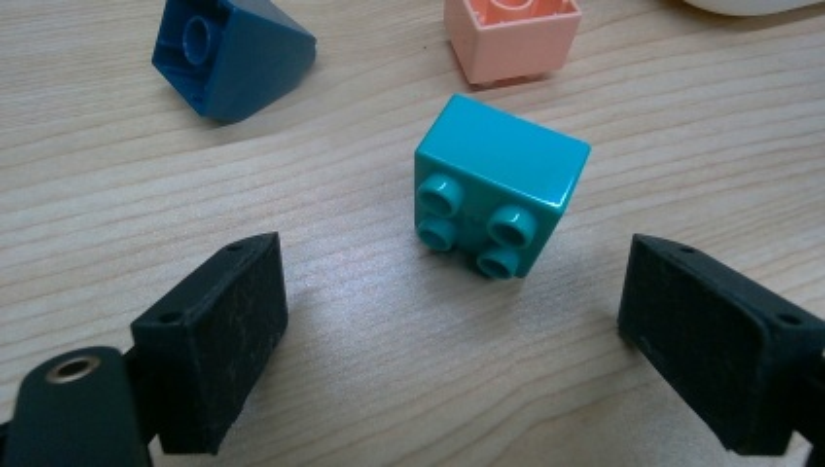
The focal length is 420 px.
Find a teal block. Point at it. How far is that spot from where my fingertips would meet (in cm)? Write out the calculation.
Where the fingertips would meet: pixel (448, 262), depth ~ 11.4 cm
Teal block: pixel (499, 168), depth ~ 8.4 cm
Forward = object depth - fingertip depth = 8.4 - 11.4 = -3.0 cm
Right of the fingertips ~ 0.8 cm
Down from the fingertips ~ -2.1 cm
Total distance = sqrt(forward**2 + right**2 + down**2) = sqrt((-3.0)**2 + 0.8**2 + (-2.1)**2) = 3.7 cm
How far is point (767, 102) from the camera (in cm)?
13.6
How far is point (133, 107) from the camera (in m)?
0.135
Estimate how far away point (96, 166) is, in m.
0.124
